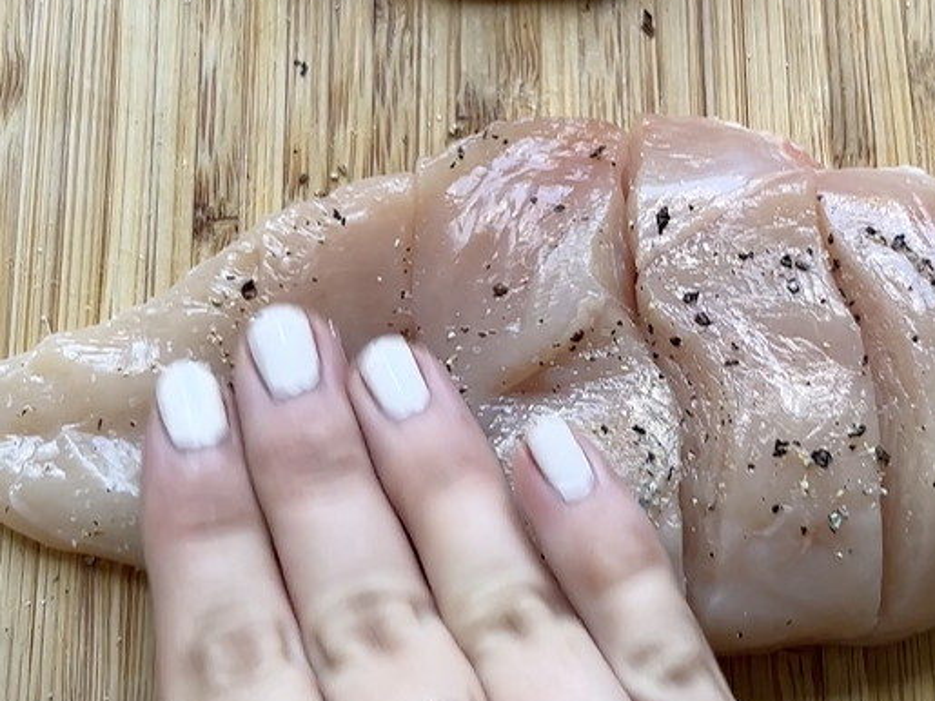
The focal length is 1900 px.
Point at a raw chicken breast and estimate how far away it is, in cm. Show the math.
Position in the image: (759, 385)
Edge pixels: (707, 124), (810, 640)
Size in the image = sqrt((810 - 707)^2 + (640 - 124)^2) = 526 px
True size ≈ 8.4 cm
Distance from the camera = focal length * true size / size in the image = 1900 * 8.4 / 526 = 30.3 cm
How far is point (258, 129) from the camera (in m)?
0.34
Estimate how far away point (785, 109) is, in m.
0.35
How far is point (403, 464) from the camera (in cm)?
27.5
